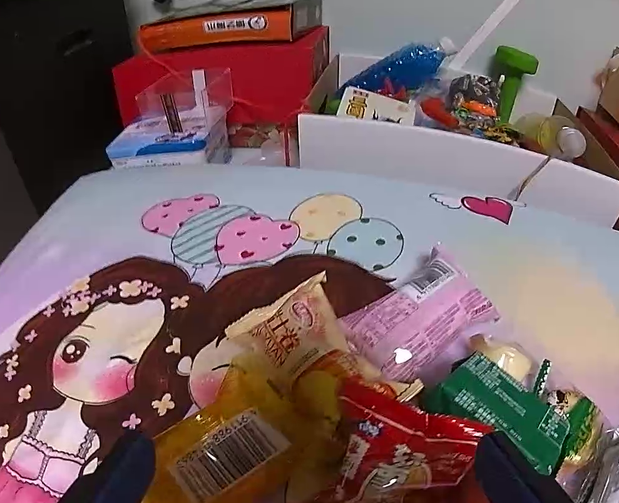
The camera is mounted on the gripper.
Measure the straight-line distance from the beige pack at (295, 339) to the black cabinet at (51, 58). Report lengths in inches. 20.9 inches
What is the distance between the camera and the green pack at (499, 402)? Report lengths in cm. 15.4 centimeters
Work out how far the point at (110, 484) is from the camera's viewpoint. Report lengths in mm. 67 millimeters
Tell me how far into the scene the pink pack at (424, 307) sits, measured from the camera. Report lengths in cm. 21.2 centimeters
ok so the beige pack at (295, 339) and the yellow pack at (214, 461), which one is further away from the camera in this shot the beige pack
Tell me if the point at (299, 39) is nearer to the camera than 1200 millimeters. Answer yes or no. yes
